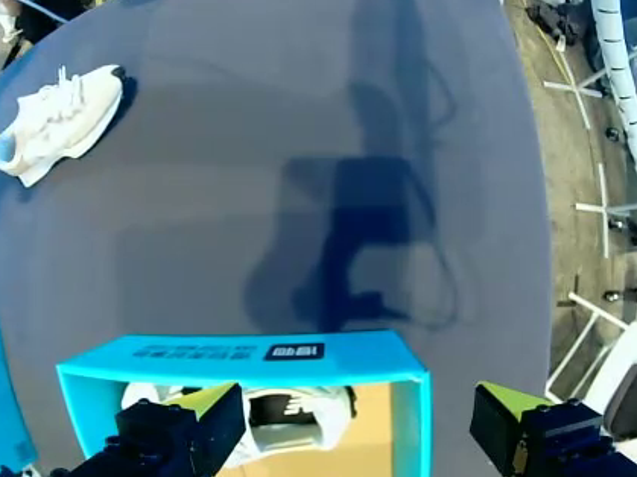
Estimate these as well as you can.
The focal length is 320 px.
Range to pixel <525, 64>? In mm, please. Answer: 1151mm
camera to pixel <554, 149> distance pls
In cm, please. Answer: 112.7cm
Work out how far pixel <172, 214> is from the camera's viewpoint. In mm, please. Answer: 383mm
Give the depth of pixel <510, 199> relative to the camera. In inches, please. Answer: 14.3in
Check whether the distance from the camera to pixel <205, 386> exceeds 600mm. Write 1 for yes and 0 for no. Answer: 0
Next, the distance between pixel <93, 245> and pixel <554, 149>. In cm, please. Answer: 161.7cm
